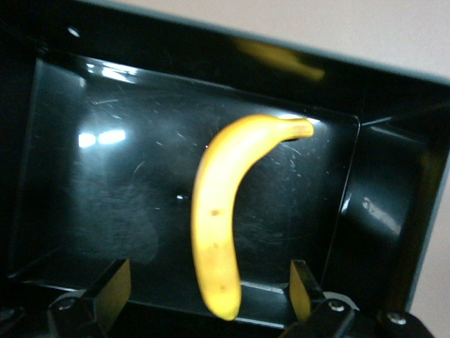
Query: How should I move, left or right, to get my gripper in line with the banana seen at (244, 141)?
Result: Hmm, right.
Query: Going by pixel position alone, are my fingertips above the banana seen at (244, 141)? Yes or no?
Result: No.
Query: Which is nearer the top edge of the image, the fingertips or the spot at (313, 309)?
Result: The fingertips are nearer the top of the image than the spot at (313, 309).
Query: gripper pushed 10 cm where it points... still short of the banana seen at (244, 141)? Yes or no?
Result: no
